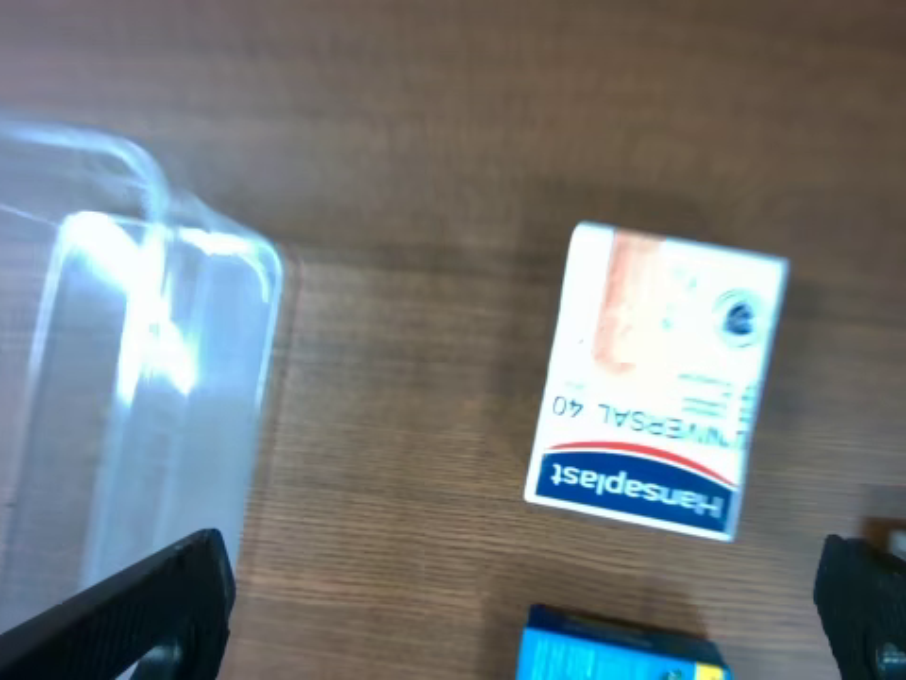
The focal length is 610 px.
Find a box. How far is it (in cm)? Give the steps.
Position in the image: (669, 308)
Opposite edges: (626, 520), (682, 240)
Size in pixels = √((682 - 626)² + (520 - 240)²) = 286 px
True size ≈ 10.5 cm
Distance from the camera = focal length · true size / size in pixels = 610 · 10.5 / 286 = 22.4 cm
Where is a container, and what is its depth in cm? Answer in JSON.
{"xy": [112, 286], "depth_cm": 27.7}
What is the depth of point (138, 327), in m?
0.28
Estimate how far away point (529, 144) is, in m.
0.27
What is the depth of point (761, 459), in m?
0.26
